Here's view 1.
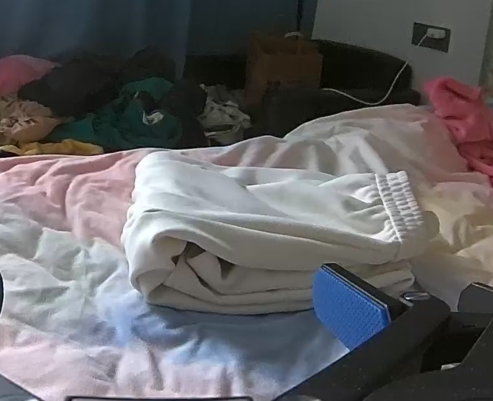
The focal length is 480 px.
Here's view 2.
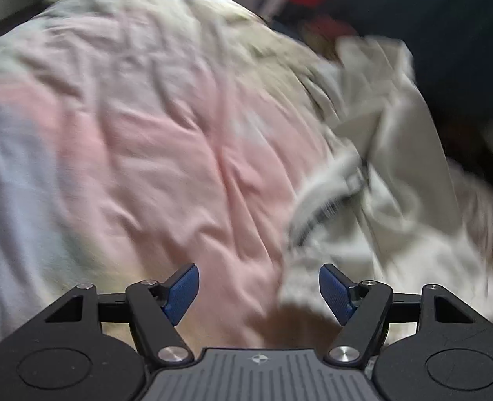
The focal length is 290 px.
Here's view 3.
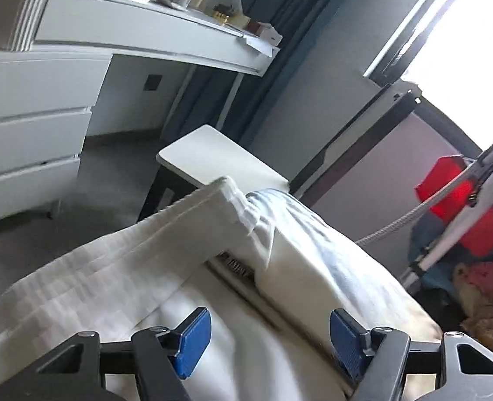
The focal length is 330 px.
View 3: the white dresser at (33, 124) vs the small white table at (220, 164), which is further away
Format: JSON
{"estimate": "small white table"}

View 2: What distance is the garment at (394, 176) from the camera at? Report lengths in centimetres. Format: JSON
{"estimate_cm": 41}

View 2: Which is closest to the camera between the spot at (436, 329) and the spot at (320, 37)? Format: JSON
{"estimate": "spot at (436, 329)"}

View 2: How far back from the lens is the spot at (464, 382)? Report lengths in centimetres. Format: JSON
{"estimate_cm": 4}

